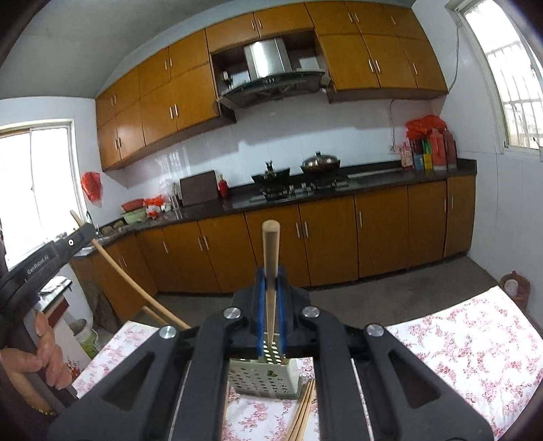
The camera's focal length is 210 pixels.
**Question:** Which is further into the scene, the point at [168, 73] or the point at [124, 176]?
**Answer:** That's the point at [124, 176].

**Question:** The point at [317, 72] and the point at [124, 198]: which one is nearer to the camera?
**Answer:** Looks like the point at [317, 72].

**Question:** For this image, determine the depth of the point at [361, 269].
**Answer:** Estimated at 1.46 m.

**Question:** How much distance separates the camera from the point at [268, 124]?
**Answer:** That's 1.79 m.

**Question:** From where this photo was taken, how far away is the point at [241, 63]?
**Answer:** It's 1.61 m away.

